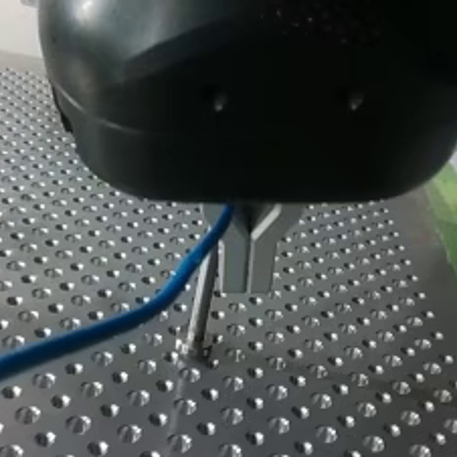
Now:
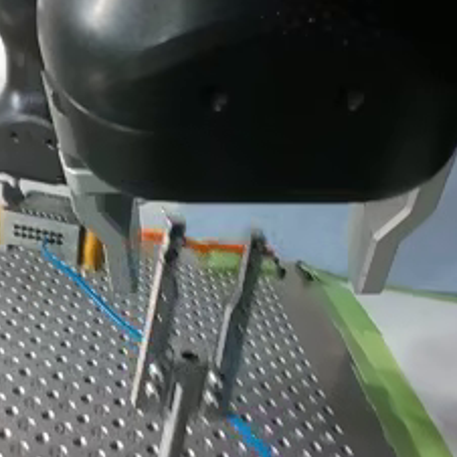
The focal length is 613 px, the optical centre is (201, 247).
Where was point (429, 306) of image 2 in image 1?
out of view
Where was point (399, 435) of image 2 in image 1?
out of view
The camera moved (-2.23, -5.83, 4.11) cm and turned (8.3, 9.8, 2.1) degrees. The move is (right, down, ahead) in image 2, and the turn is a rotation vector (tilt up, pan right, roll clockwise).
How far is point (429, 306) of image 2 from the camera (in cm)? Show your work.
Same point in image 1: out of view, so can't triangulate
Depth by eye ≈ 66.3 cm
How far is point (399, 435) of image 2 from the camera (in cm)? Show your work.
Same point in image 1: out of view, so can't triangulate
Depth by eye ≈ 40.5 cm
